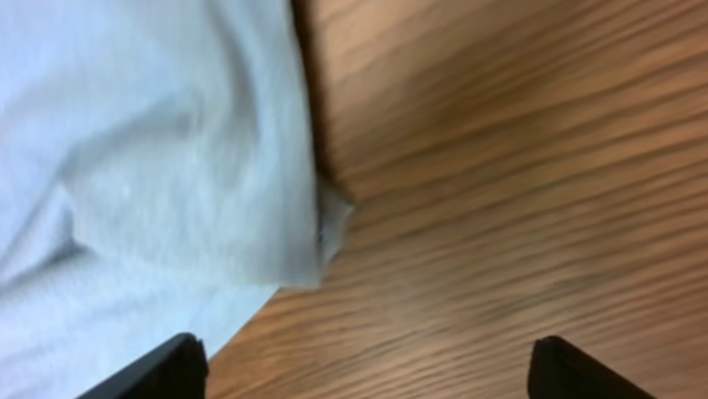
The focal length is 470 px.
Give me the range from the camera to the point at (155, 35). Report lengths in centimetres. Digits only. 16.5
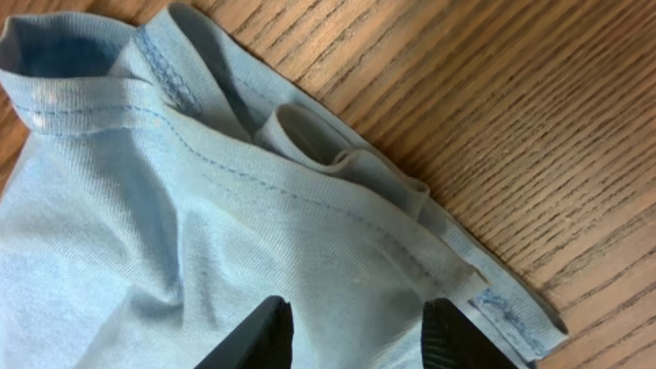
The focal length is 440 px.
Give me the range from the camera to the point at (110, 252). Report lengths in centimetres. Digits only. 14.5
